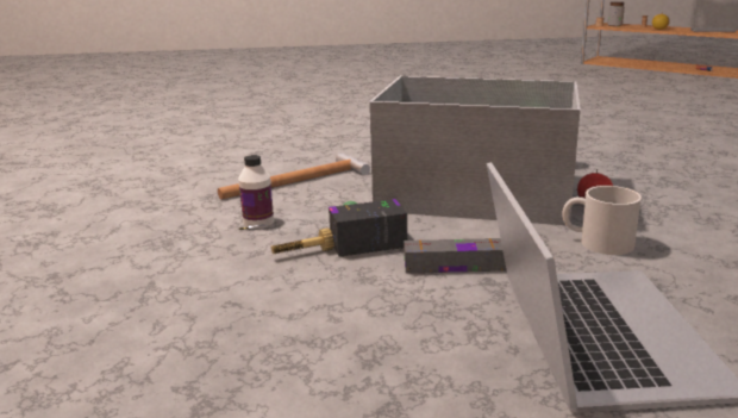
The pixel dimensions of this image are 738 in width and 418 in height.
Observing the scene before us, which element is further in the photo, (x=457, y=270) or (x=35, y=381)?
(x=457, y=270)

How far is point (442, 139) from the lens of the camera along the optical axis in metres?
1.218

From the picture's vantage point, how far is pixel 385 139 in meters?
1.248

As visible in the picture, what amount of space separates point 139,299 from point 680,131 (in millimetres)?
1478

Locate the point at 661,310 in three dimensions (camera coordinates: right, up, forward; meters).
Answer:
(0.409, -0.141, 0.904)

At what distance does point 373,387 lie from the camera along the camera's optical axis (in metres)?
0.791

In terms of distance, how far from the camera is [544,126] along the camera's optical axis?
115.9 centimetres

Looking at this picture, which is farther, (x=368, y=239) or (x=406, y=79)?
(x=406, y=79)

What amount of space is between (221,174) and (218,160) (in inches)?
4.55

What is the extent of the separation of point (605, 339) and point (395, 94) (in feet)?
2.455

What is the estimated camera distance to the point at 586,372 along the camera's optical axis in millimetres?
779

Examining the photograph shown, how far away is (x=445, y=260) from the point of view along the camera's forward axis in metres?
1.049

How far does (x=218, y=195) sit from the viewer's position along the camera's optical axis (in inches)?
55.08

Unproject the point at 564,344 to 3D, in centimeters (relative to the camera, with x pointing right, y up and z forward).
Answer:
(20.9, -14.4, 69.4)

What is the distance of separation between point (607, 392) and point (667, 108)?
1546 mm

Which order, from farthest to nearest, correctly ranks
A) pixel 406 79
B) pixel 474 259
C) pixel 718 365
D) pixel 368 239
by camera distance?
pixel 406 79
pixel 368 239
pixel 474 259
pixel 718 365

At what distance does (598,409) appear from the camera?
28.64 inches

